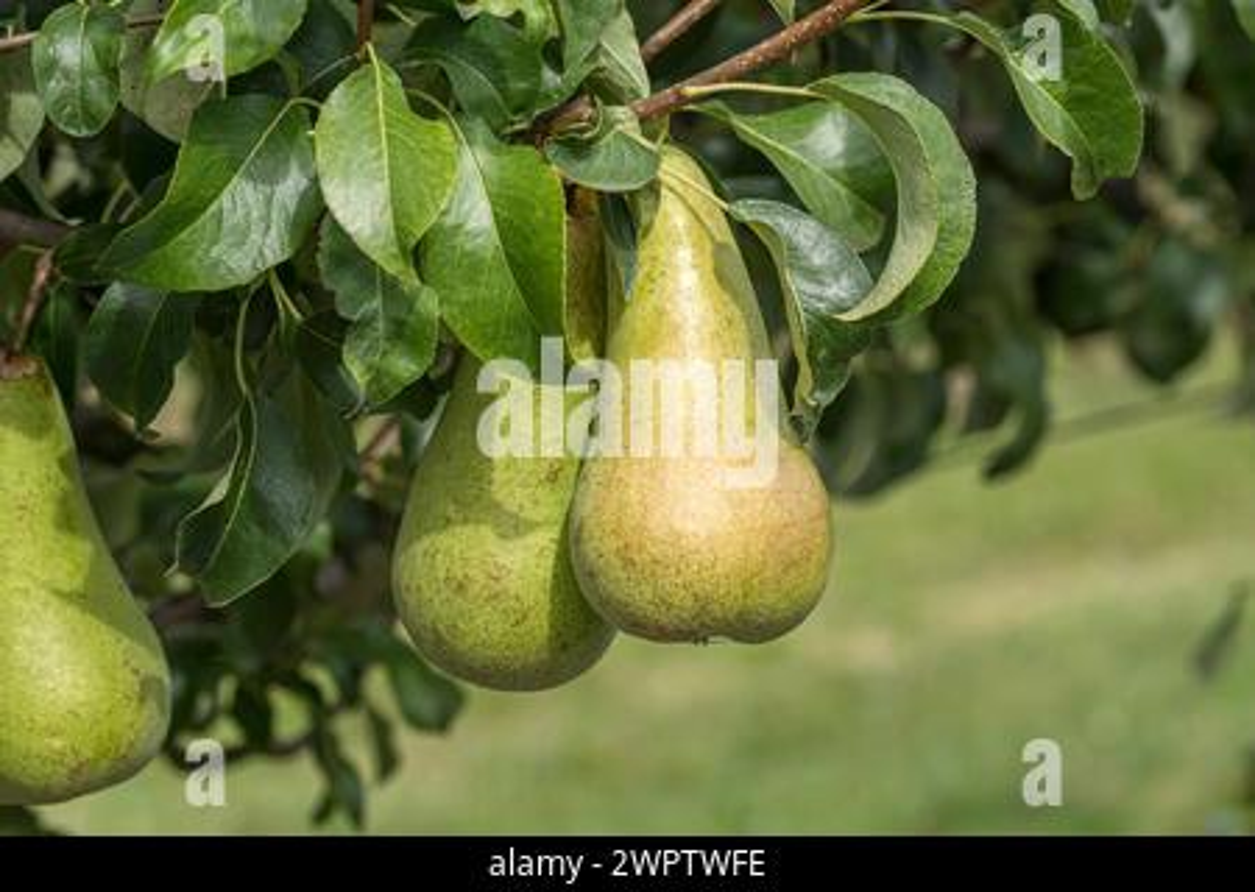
> Can you tell me whether the pear seen at x=698, y=500 or the green leaf seen at x=500, y=249 is the bigger object? Format: JSON
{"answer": "pear"}
> Would you mind estimating how wide the pear seen at x=698, y=500 is (mm)? Format: JSON
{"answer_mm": 56}
> What's the actual width across the green leaf seen at x=500, y=249 (mm)? Format: JSON
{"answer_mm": 36}
